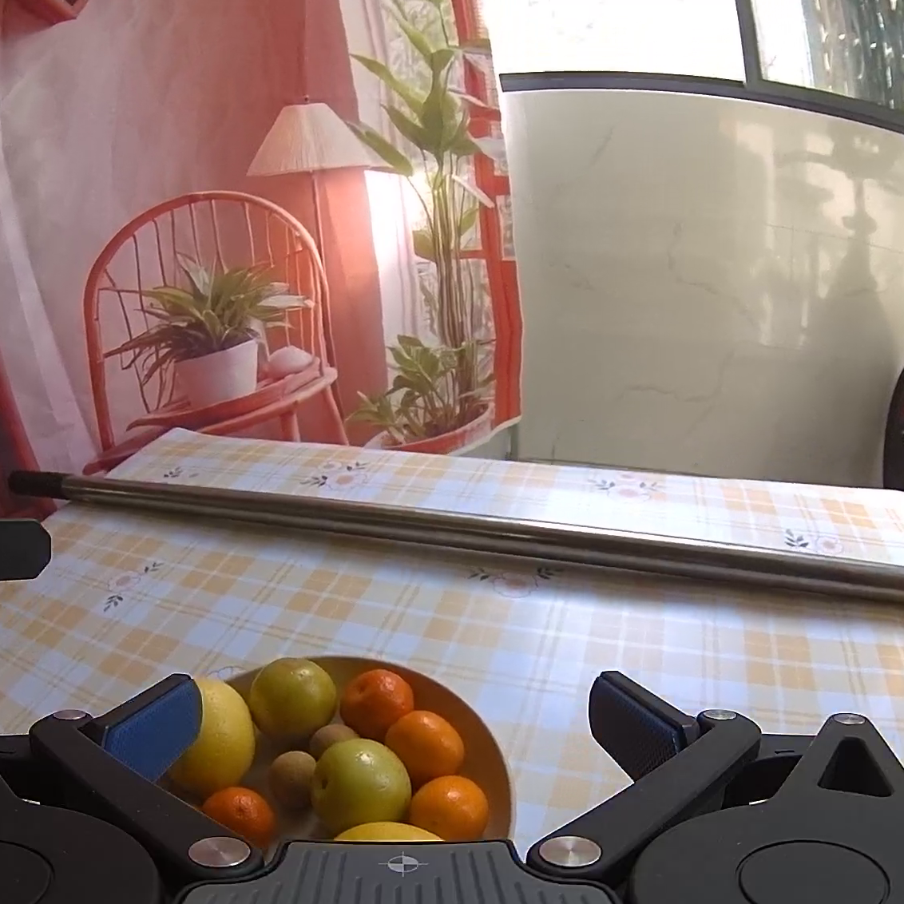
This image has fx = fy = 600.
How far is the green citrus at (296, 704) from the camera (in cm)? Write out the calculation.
Actual size ≈ 4.4 cm
Endpoints: (266, 664), (316, 730)
Size in the image = sqrt((316 - 266)^2 + (730 - 664)^2) = 83 px
Depth = focal length * actual size / size in the image = 600 * 4.4 / 83 = 31.8 cm
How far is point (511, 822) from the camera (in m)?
0.239
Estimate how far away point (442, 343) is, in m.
1.157
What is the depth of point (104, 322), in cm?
73.3
